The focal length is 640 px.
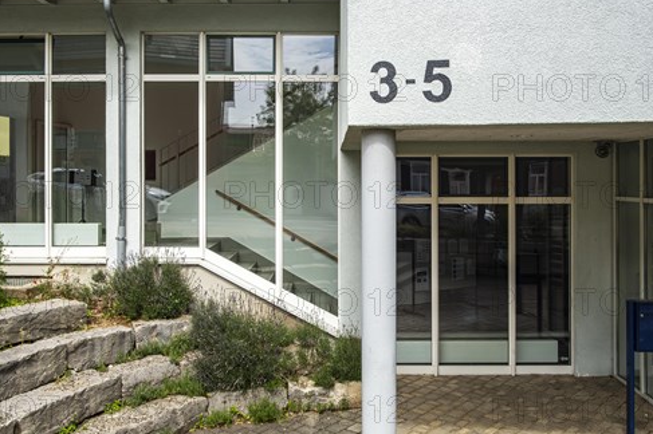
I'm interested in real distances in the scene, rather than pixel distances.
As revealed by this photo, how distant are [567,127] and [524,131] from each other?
20.0 inches

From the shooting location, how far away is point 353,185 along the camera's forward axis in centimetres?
833

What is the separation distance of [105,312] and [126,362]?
1.06 meters

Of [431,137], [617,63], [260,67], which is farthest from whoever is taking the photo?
[260,67]

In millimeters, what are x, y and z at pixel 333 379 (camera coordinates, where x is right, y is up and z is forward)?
(75, -1796, 6980)

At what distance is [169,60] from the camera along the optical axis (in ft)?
28.1

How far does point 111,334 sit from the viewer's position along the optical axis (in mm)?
6806

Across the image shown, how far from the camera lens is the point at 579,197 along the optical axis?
8.12m

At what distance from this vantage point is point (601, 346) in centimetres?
809

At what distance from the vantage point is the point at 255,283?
8330 mm

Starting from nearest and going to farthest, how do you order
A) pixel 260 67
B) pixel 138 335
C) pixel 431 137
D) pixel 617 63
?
pixel 617 63
pixel 431 137
pixel 138 335
pixel 260 67

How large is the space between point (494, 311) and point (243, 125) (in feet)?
13.7

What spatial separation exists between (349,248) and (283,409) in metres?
2.39

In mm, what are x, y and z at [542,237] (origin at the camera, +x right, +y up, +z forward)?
(2863, -275, 8320)

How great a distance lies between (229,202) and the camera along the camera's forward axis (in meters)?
8.56

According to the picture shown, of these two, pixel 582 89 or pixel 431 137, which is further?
pixel 431 137

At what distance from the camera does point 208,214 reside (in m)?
8.52

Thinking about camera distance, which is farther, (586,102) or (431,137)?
(431,137)

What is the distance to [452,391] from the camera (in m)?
7.58

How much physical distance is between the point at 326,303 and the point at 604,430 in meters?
3.71

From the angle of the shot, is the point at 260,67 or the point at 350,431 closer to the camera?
the point at 350,431

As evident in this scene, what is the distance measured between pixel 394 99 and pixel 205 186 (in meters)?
4.84

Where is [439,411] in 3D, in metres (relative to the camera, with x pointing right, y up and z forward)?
(1.23, -2.14, 6.88)
